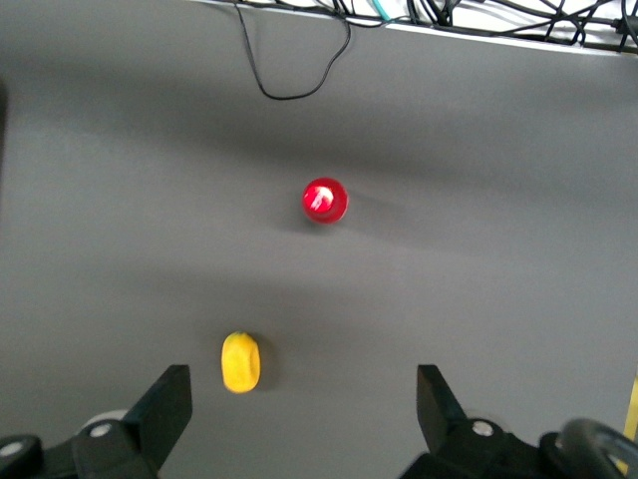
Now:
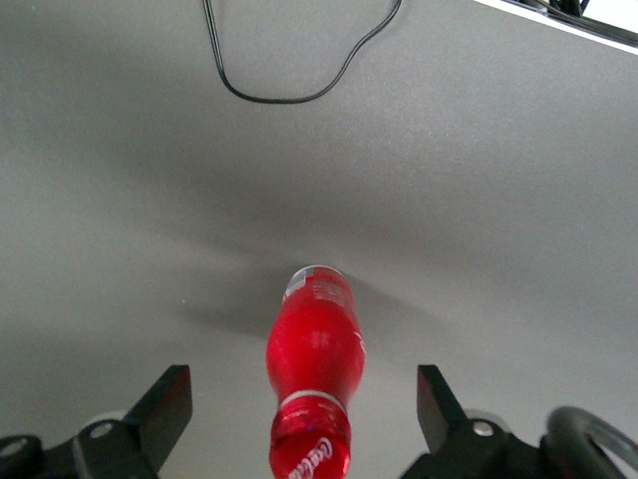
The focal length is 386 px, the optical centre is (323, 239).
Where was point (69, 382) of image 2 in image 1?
[190, 274]
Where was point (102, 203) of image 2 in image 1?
[202, 166]
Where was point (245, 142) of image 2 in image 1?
[277, 122]
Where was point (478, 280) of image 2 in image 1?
[420, 183]
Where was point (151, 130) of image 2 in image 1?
[225, 122]
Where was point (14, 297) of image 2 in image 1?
[158, 226]
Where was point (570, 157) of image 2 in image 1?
[461, 103]
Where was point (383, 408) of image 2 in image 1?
[375, 269]
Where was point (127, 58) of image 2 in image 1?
[210, 87]
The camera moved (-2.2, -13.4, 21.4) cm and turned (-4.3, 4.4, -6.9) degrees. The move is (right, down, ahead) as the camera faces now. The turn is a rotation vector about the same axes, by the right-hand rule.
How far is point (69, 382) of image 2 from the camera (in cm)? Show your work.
Match in image 1: (190, 274)
Lens distortion: small
Without the rotation = (190, 274) rotated by (4.3, -4.4, 6.9) degrees = (155, 227)
Shift in y = 227 - 382 = -155 px
Pixels from centre = 227 - 239 = -12 px
Depth = (focal length * move down - pixels from centre * move ahead) / shift = (386 * (-13.4) - (-12) * 21.4) / (-155) = (-5172.4 - (-256.8)) / (-155) = -4915.6 / (-155) = 31.7 cm
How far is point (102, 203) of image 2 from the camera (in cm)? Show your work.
Match in image 1: (202, 166)
Lens distortion: small
Without the rotation = (202, 166) rotated by (4.3, -4.4, 6.9) degrees = (178, 117)
Shift in y = 117 - 203 = -86 px
Pixels from centre = 117 - 239 = -122 px
Depth = (focal length * move down - pixels from centre * move ahead) / shift = (386 * (-13.4) - (-122) * 21.4) / (-86) = (-5172.4 - (-2610.8)) / (-86) = -2561.6 / (-86) = 29.8 cm
